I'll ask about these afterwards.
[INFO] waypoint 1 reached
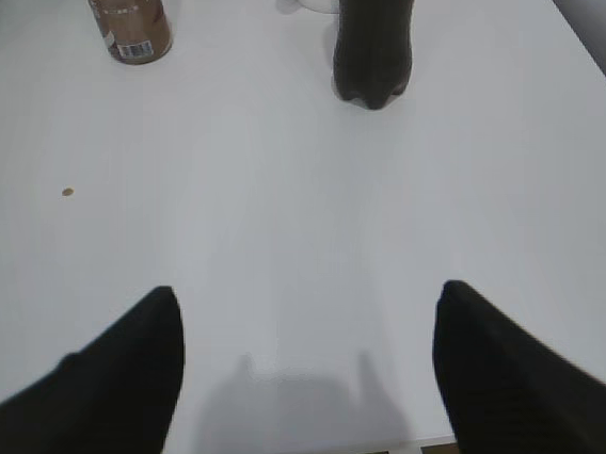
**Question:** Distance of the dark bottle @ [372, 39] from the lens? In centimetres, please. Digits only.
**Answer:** 34.4

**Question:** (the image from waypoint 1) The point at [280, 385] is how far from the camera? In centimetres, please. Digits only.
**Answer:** 27.4

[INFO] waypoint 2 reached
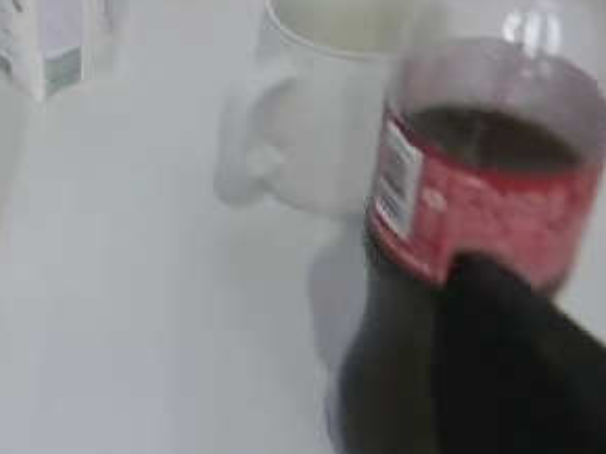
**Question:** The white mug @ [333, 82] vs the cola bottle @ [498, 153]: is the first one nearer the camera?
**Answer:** No.

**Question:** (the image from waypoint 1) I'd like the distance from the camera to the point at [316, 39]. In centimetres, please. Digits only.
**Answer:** 44.5

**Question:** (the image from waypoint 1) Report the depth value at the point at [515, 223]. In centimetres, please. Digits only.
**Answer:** 32.6

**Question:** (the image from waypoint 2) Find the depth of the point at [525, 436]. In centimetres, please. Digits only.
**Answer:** 9.8

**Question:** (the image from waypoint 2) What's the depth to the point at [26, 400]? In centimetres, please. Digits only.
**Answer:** 36.4

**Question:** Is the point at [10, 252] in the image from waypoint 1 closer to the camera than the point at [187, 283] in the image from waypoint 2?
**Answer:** Yes.

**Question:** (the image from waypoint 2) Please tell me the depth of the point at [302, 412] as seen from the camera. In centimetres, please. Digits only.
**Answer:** 37.3

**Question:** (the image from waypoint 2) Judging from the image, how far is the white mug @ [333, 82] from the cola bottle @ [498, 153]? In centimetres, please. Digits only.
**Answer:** 15.0

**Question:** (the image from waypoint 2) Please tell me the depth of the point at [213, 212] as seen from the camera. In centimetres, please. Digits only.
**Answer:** 44.0

